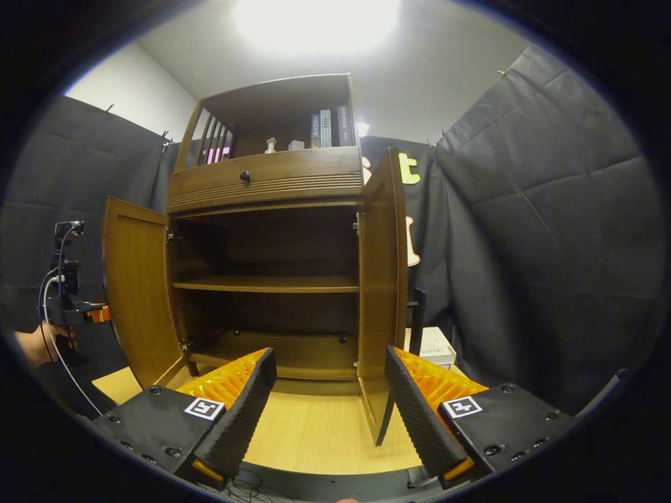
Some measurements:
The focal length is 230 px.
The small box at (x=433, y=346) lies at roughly 0.622 m from the camera.
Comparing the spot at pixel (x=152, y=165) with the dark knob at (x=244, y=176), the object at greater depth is the spot at pixel (x=152, y=165).
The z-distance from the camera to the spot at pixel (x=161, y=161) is 1.001 m.
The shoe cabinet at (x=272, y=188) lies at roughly 0.495 m from the camera.
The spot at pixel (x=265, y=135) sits 0.832 m from the camera.
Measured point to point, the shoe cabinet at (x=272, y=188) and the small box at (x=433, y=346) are 0.708 m apart.
